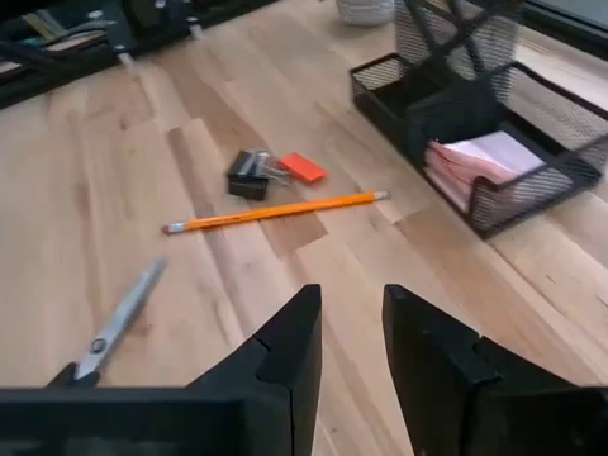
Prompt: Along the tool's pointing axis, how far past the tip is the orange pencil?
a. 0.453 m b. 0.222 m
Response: b

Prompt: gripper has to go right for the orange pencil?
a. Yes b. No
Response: a

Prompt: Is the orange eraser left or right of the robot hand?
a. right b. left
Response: b

